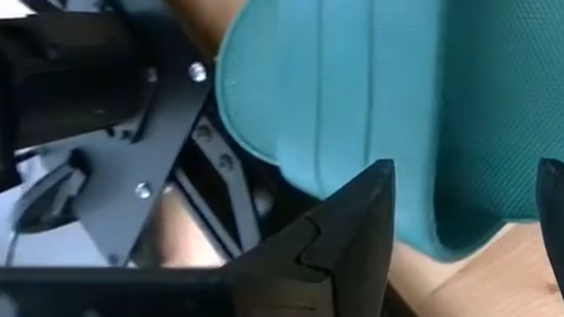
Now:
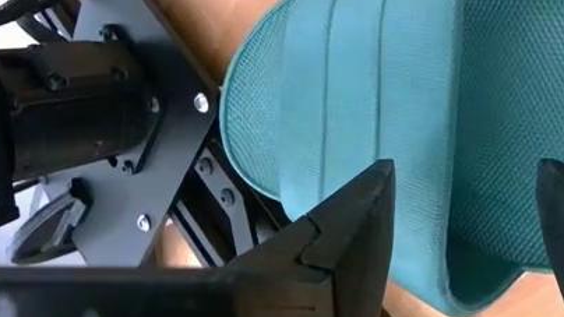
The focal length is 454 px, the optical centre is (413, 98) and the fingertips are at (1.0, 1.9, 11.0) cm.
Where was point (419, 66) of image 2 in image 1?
[408, 38]
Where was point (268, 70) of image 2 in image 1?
[263, 41]
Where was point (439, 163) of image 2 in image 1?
[427, 130]
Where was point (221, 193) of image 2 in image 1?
[219, 159]
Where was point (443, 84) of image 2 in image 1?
[431, 55]
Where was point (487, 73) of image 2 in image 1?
[474, 40]
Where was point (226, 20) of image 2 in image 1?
out of view
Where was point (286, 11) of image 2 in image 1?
out of view
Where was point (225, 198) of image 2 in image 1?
[223, 164]
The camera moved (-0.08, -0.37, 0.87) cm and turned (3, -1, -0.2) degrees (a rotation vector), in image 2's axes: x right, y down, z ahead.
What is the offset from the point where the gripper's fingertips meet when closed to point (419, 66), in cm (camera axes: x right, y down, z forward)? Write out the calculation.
Same point in image 1: (408, 38)
Lens distortion: small
Corrected for the turn = (408, 38) rotated by (-3, 1, 0.2) degrees = (416, 62)
Disparity in y = 62 - 66 = -4 px, too small to triangulate
Depth ≈ 12.1 cm
Right of the camera = (x - centre x) * depth / focal length = (419 - 413) * 12.1 / 454 = 0.2 cm
Down from the camera = (y - centre y) * depth / focal length = (66 - 98) * 12.1 / 454 = -0.9 cm
Offset = (right, down, depth) - fingertips = (0.2, -0.9, 12.1) - (1.0, 1.9, 11.0) = (-0.8, -2.8, 1.1) cm
Would the fingertips close on that exact spot? no
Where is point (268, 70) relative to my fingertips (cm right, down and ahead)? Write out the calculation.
Same point in image 1: (263, 41)
Lens distortion: small
Corrected for the turn = (263, 41) rotated by (-3, 1, 0.2) degrees = (273, 65)
Disparity in x = 273 - 268 = 5 px, too small to triangulate
Depth ≈ 17.3 cm
Right of the camera = (x - centre x) * depth / focal length = (268 - 413) * 17.3 / 454 = -5.5 cm
Down from the camera = (y - centre y) * depth / focal length = (70 - 98) * 17.3 / 454 = -1.1 cm
Offset = (right, down, depth) - fingertips = (-5.5, -1.1, 17.3) - (1.0, 1.9, 11.0) = (-6.5, -3.0, 6.3) cm
Would the fingertips close on that exact spot? no
